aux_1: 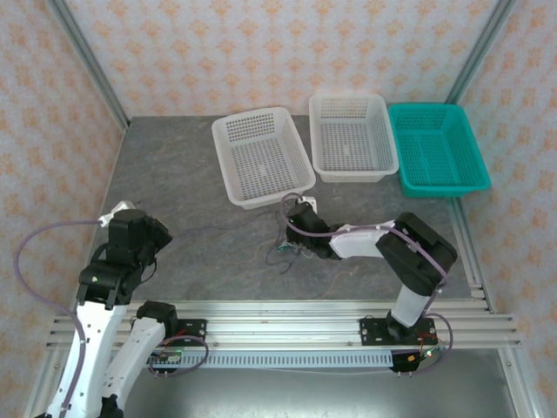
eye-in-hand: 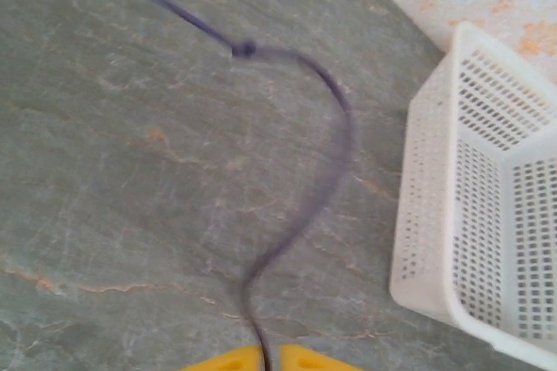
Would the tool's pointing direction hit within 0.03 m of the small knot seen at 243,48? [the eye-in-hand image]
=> no
